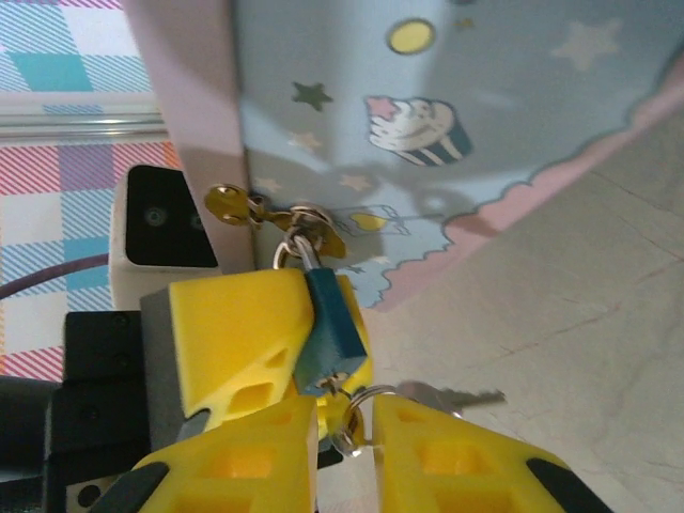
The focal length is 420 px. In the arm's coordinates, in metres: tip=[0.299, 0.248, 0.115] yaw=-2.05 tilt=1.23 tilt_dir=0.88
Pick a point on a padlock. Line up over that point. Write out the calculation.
Padlock: at (327, 321)
Spot straight below the gripper: (669, 338)
Error right in the picture ~ -0.006 m
Error up in the picture ~ 0.020 m
Picture right, in the arm's axes = (cos(yaw), sin(yaw)) = (cos(-2.05), sin(-2.05)) = (-0.461, -0.887)
Picture up, in the arm's axes = (-sin(yaw), cos(yaw)) = (0.887, -0.461)
Move = error right * picture right + error up * picture up = -0.006 * (-0.461, -0.887) + 0.020 * (0.887, -0.461) = (0.021, -0.004) m
Target = tip + move = (0.299, 0.248) + (0.021, -0.004) = (0.320, 0.244) m
Distance to move = sqrt(0.021**2 + (-0.004)**2) = 0.021 m
Lined up already (within 0.02 m)? 0.021 >= 0.02, so no
